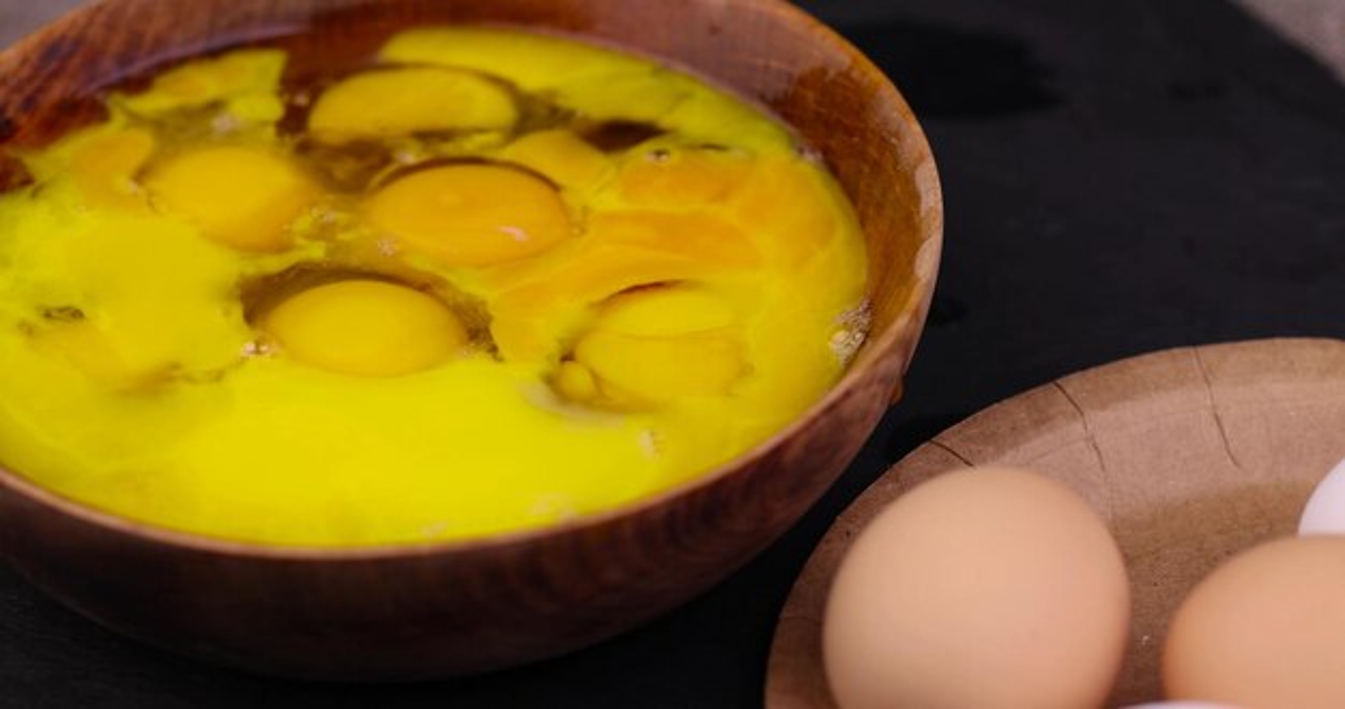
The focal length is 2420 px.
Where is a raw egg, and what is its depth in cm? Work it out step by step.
Pixel: (366, 329)
Edge pixels: (265, 323), (467, 336)
Apparent span = √((467 − 265)² + (336 − 323)²) = 202 px
Real span ≈ 3.9 cm
Distance = focal length × real span ÷ apparent span = 2420 × 3.9 ÷ 202 = 46.7 cm
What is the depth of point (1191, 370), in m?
0.475
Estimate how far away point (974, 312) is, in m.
0.526
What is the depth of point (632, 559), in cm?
39.2
